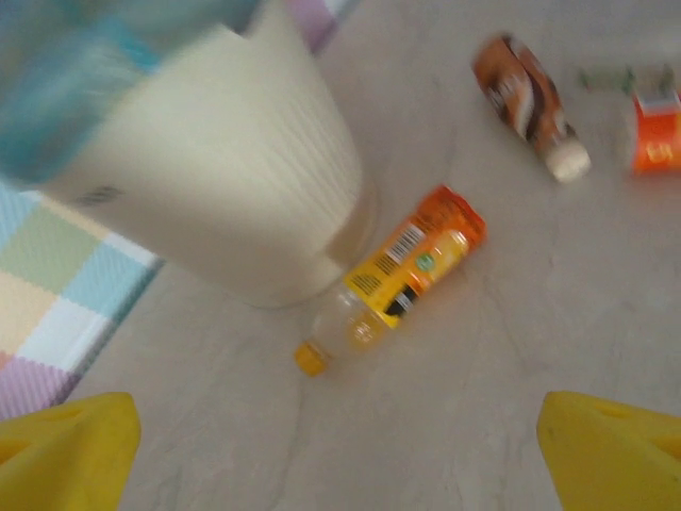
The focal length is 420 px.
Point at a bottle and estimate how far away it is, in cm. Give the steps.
Pixel: (431, 242)
Edges: (302, 368), (468, 204)
Apparent size = √((468 - 302)² + (368 - 204)²) = 233 px
True size ≈ 20.0 cm
Distance = focal length × true size / apparent size = 420 × 20.0 / 233 = 36.1 cm
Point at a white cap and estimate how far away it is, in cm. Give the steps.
Pixel: (568, 160)
Edges: (557, 145), (578, 176)
Apparent size = √((578 - 557)² + (176 - 145)²) = 37 px
True size ≈ 3.3 cm
Distance = focal length × true size / apparent size = 420 × 3.3 / 37 = 37.5 cm
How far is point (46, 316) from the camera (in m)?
0.534
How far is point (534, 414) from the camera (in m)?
0.302
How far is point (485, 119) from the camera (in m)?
0.459
